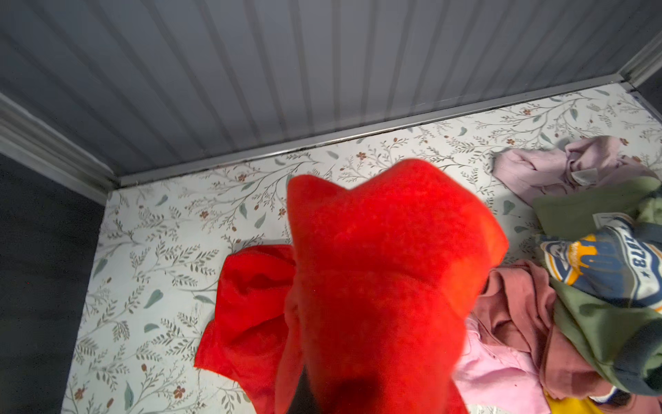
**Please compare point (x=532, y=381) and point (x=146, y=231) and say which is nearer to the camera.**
Point (x=532, y=381)

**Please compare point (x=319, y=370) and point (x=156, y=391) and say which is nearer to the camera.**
Point (x=319, y=370)

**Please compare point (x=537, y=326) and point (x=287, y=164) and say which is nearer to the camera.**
Point (x=537, y=326)

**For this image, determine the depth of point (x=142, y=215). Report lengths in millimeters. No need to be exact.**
426 mm

